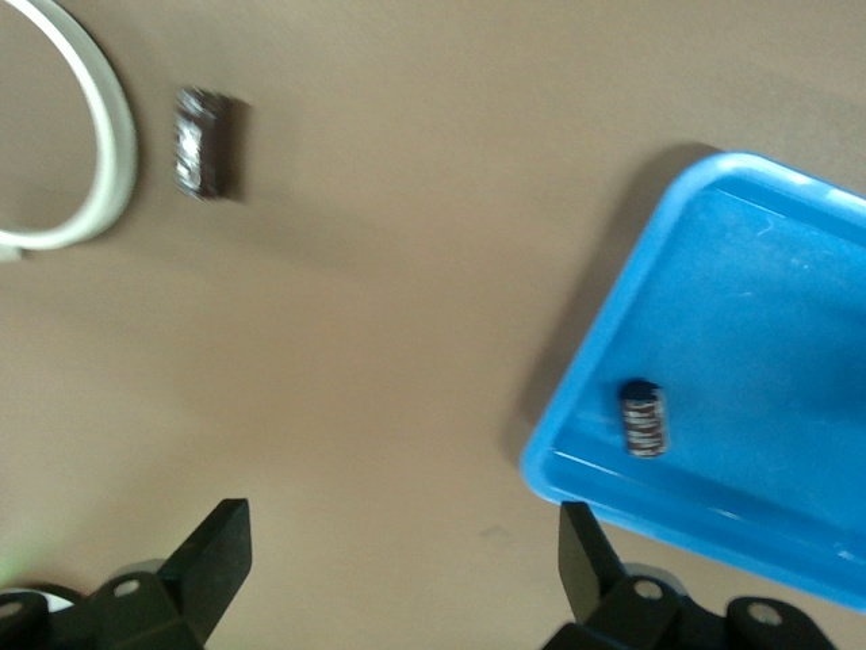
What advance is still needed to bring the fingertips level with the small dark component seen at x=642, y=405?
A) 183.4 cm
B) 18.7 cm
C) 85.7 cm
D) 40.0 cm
B)

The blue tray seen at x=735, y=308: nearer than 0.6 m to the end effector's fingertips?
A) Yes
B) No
A)

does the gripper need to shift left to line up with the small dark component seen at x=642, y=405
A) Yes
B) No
B)

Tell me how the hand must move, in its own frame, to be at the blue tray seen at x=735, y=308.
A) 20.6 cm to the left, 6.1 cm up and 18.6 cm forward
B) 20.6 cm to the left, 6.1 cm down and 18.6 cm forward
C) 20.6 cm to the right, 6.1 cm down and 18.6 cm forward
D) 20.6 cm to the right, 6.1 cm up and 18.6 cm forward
D)

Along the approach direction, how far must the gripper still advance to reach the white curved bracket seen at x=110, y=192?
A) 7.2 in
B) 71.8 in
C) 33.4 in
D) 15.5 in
A)

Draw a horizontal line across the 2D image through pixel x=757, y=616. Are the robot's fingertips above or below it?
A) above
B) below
A)

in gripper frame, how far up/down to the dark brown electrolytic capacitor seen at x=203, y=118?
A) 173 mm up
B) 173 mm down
A)

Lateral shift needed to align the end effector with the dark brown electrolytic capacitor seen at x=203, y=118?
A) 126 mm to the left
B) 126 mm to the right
A)

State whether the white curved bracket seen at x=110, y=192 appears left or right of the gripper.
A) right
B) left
B)

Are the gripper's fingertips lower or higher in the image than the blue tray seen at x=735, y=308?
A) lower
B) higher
A)

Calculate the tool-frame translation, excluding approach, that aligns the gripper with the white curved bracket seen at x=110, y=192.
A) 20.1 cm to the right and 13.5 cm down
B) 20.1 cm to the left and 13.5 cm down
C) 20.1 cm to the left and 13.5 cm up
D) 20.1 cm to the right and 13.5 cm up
C)

